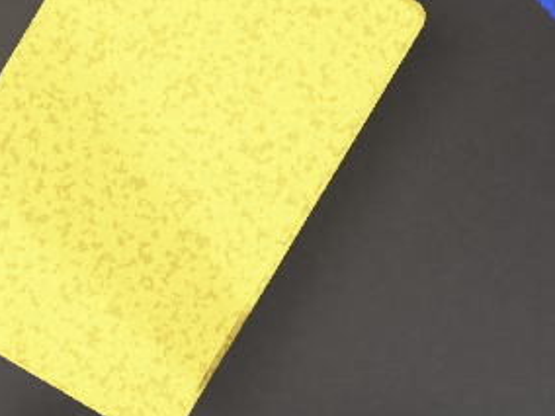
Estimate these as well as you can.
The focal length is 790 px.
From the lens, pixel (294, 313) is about 0.203m away.
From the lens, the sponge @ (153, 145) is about 0.158m away.
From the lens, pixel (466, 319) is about 0.211m away.
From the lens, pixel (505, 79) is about 0.205m away.
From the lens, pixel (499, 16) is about 0.203m away.
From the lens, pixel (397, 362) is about 0.209m away.
